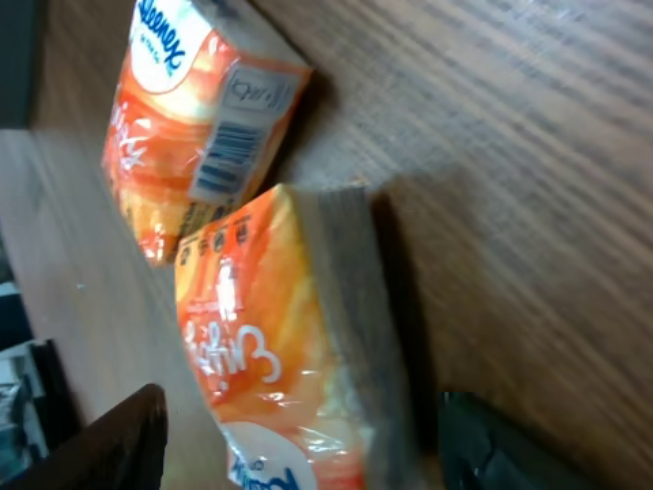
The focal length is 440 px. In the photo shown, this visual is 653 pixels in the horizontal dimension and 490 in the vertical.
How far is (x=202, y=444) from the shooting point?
0.611 feet

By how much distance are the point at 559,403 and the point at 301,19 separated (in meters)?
0.105

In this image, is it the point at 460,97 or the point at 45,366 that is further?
the point at 45,366

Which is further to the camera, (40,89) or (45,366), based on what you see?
(45,366)

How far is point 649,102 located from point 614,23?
1.3 cm

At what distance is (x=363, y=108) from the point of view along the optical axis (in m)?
0.104

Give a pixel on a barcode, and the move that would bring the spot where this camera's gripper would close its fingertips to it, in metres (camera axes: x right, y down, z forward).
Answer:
[229,143], offset (-0.020, -0.061, 0.018)

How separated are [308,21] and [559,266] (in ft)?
0.272

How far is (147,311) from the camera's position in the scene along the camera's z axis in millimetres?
208

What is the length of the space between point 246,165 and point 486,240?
0.066m

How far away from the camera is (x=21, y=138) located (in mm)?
354

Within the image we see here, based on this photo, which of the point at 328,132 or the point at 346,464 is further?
the point at 328,132

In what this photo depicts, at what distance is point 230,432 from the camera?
3.83 inches

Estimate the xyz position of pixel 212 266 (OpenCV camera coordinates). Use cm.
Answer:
(-2.5, 0.5, 9.4)

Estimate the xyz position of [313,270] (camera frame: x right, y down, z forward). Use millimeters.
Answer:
(-3, 5, 84)

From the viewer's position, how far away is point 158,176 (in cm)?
11.8

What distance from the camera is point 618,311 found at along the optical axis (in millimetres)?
74

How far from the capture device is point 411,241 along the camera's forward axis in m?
0.099
